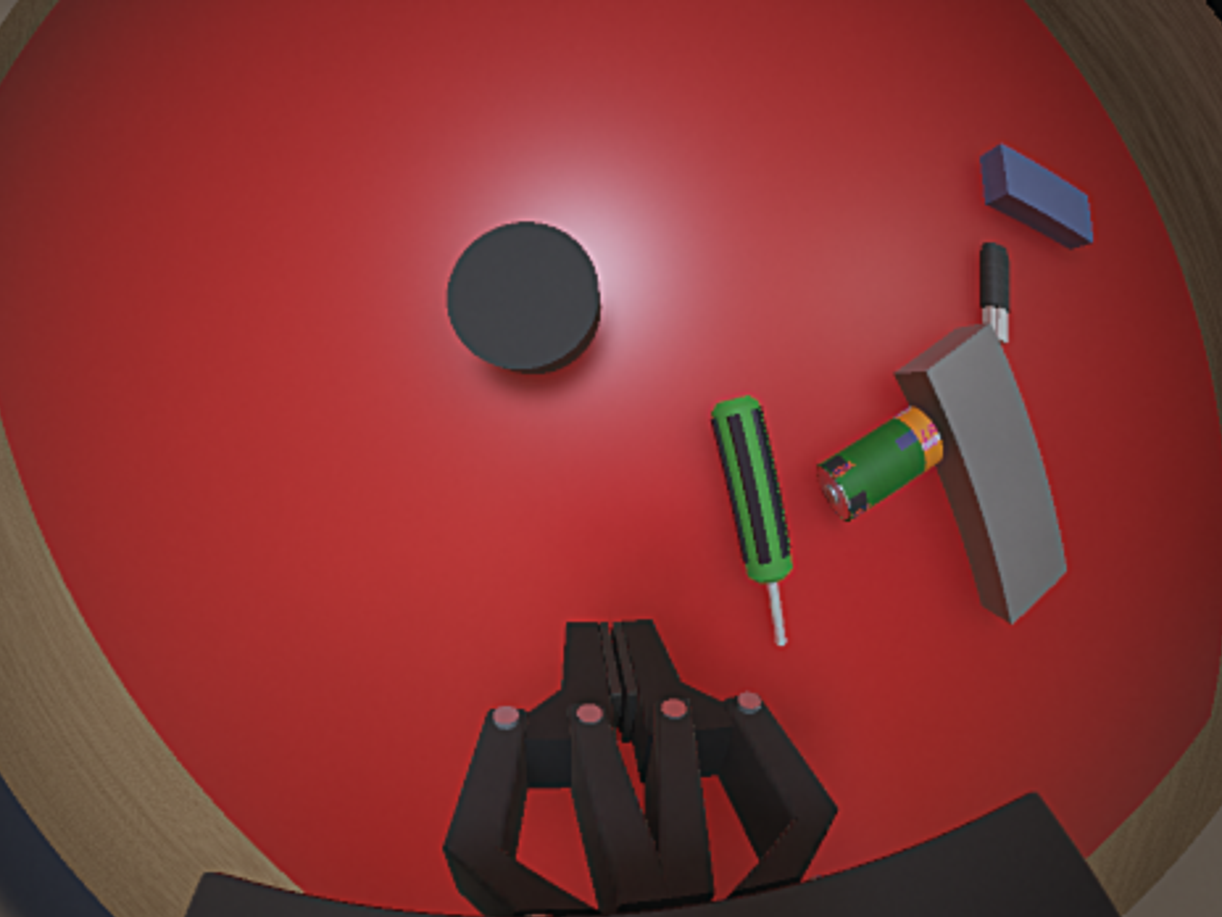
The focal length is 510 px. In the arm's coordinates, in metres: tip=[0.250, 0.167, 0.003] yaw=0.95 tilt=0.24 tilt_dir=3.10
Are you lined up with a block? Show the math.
Block: at (988, 467)
Where the gripper would land: (610, 548)
Error right in the image ≈ 0.160 m
Error up in the image ≈ 0.042 m
Image right, in the arm's axes = (cos(yaw), sin(yaw)) = (cos(0.95), sin(0.95)) = (0.582, 0.813)
Image up, in the arm's axes = (-sin(yaw), cos(yaw)) = (-0.813, 0.582)
Move = error right * image right + error up * image up = 0.160 * (0.582, 0.813) + 0.042 * (-0.813, 0.582) = (0.059, 0.155) m
New position = tip + move = (0.250, 0.167) + (0.059, 0.155) = (0.309, 0.322) m
Length of the move = sqrt(0.059^2 + 0.155^2) = 0.166 m
Lined up (within 0.02 m)? 0.166 >= 0.02, so no
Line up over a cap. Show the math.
Cap: at (525, 299)
Where the gripper would land: (610, 548)
Error right in the image ≈ -0.029 m
Error up in the image ≈ 0.095 m
Image right, in the arm's axes = (cos(yaw), sin(yaw)) = (cos(0.95), sin(0.95)) = (0.582, 0.813)
Image up, in the arm's axes = (-sin(yaw), cos(yaw)) = (-0.813, 0.582)
Move = error right * image right + error up * image up = -0.029 * (0.582, 0.813) + 0.095 * (-0.813, 0.582) = (-0.094, 0.032) m
New position = tip + move = (0.250, 0.167) + (-0.094, 0.032) = (0.156, 0.199) m
Length of the move = sqrt((-0.094)^2 + 0.032^2) = 0.099 m
Lined up before moving (within 0.02 m)? 0.099 >= 0.02, so no
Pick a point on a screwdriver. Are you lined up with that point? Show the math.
Screwdriver: at (754, 496)
Where the gripper would land: (610, 548)
Error right in the image ≈ 0.054 m
Error up in the image ≈ 0.026 m
Image right, in the arm's axes = (cos(yaw), sin(yaw)) = (cos(0.95), sin(0.95)) = (0.582, 0.813)
Image up, in the arm's axes = (-sin(yaw), cos(yaw)) = (-0.813, 0.582)
Move = error right * image right + error up * image up = 0.054 * (0.582, 0.813) + 0.026 * (-0.813, 0.582) = (0.010, 0.059) m
New position = tip + move = (0.250, 0.167) + (0.010, 0.059) = (0.260, 0.226) m
Length of the move = sqrt(0.010^2 + 0.059^2) = 0.060 m
Lined up (within 0.02 m)? 0.060 >= 0.02, so no
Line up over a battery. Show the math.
Battery: at (880, 462)
Where the gripper would land: (610, 548)
Error right in the image ≈ 0.104 m
Error up in the image ≈ 0.041 m
Image right, in the arm's axes = (cos(yaw), sin(yaw)) = (cos(0.95), sin(0.95)) = (0.582, 0.813)
Image up, in the arm's axes = (-sin(yaw), cos(yaw)) = (-0.813, 0.582)
Move = error right * image right + error up * image up = 0.104 * (0.582, 0.813) + 0.041 * (-0.813, 0.582) = (0.027, 0.108) m
New position = tip + move = (0.250, 0.167) + (0.027, 0.108) = (0.277, 0.275) m
Length of the move = sqrt(0.027^2 + 0.108^2) = 0.111 m
Lined up before moving (within 0.02 m)? 0.111 >= 0.02, so no
